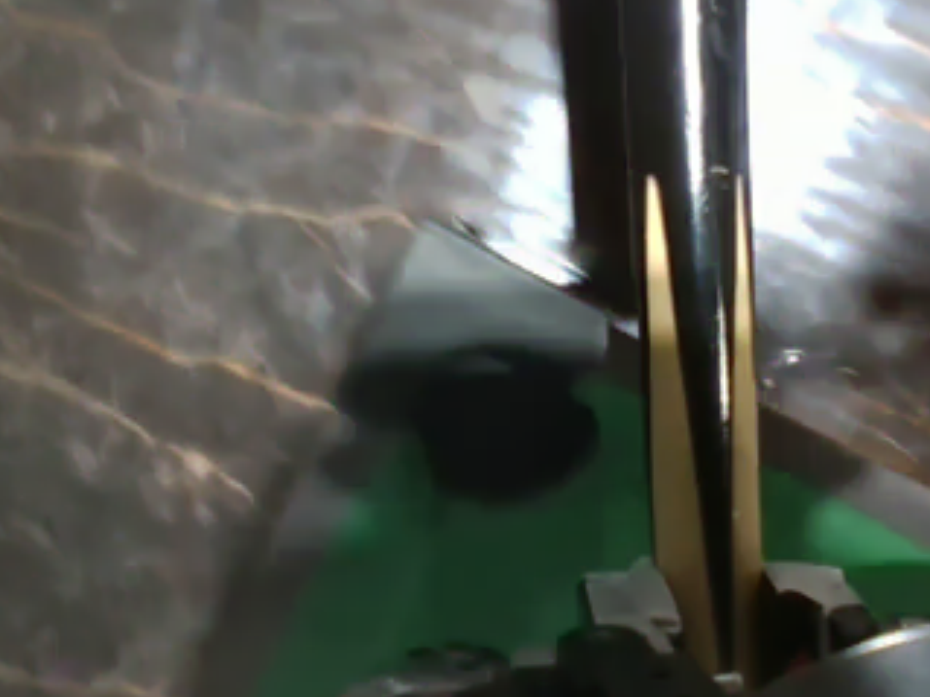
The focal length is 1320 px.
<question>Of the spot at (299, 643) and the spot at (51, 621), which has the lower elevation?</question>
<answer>the spot at (51, 621)</answer>
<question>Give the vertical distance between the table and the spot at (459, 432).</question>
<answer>7 cm</answer>
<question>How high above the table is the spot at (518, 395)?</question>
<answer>7 cm</answer>
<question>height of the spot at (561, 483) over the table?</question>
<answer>6 cm</answer>
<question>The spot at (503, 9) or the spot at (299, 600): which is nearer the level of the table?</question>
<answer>the spot at (503, 9)</answer>
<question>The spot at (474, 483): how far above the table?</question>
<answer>6 cm</answer>
